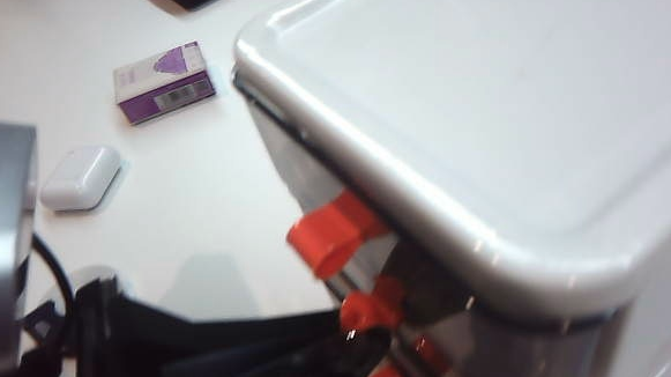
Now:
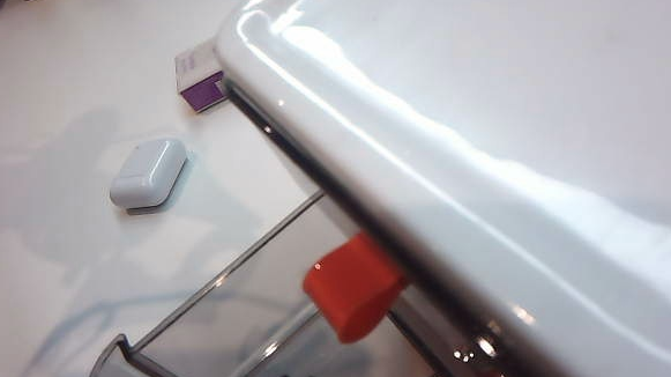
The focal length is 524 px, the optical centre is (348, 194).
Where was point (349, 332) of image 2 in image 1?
[322, 268]
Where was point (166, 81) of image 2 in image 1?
[102, 92]
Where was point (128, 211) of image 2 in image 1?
[56, 213]
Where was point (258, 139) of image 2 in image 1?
[195, 153]
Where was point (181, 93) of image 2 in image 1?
[119, 104]
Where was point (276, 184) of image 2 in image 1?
[213, 195]
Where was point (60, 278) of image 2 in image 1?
out of view
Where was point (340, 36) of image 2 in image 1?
[327, 54]
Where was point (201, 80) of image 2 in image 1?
[142, 93]
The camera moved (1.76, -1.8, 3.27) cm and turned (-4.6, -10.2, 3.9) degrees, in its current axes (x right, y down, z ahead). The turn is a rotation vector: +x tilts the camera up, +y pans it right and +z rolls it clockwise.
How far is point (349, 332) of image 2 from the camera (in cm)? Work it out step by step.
Same point in image 1: (322, 268)
Lens distortion: small
Corrected for the turn = (322, 268) rotated by (4.6, 10.2, -3.9) degrees = (419, 224)
Disparity in y = 224 - 332 = -108 px
Pixels from centre = 224 - 194 = 30 px
Depth = (focal length · move down - pixels from centre · move ahead) / disparity = (524 · (-1.8) - 30 · 3.27) / (-108) = (-943.2 - 98.1) / (-108) = -1041.3 / (-108) = 9.6 cm
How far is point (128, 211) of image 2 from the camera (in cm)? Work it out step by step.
Same point in image 1: (56, 213)
Lens distortion: small
Corrected for the turn = (56, 213) rotated by (4.6, 10.2, -3.9) degrees = (169, 186)
Disparity in x = 169 - 128 = 41 px
Pixels from centre = 169 - 348 = -179 px
Depth = (focal length · move right - pixels from centre · move ahead) / disparity = (524 · 1.76 - (-179) · 3.27) / 41 = (922.24 - (-585.33)) / 41 = 1507.57 / 41 = 36.8 cm
